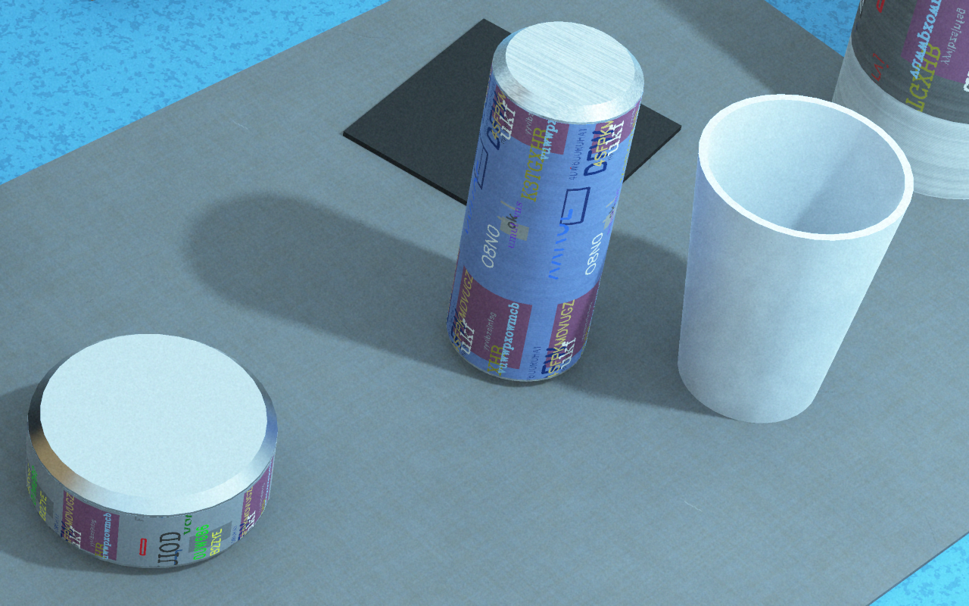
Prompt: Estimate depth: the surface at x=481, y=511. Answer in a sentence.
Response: The depth is 1026 millimetres.

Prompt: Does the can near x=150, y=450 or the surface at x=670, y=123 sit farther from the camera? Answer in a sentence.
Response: The surface at x=670, y=123 is further away.

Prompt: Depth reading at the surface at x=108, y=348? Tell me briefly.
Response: Looks like 1010 millimetres.

